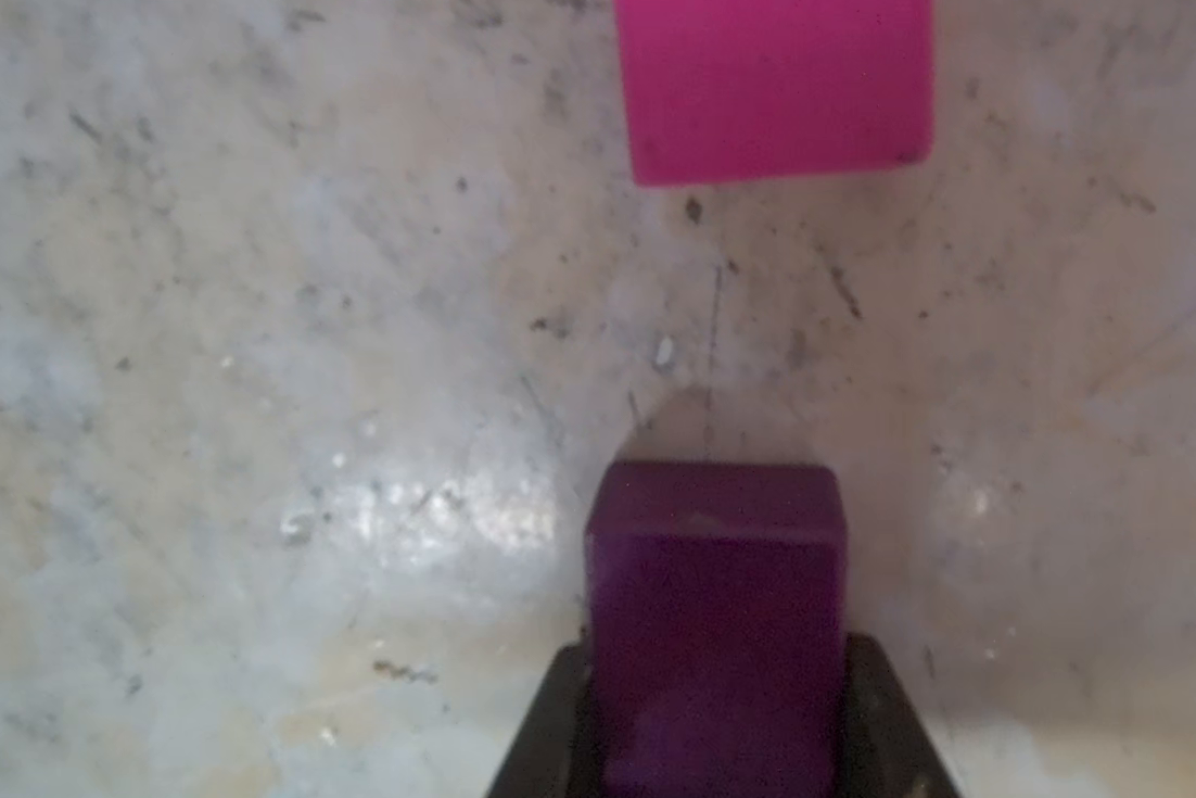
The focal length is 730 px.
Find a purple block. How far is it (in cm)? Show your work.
Position in the image: (714, 545)
Opposite edges: (596, 706), (836, 706)
Apparent size = 836 - 596 = 240 px
True size ≈ 2.8 cm
Distance from the camera = focal length · true size / apparent size = 730 · 2.8 / 240 = 8.5 cm
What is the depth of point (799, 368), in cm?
9.1
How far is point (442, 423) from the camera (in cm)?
9.4
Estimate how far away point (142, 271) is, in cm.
9.0
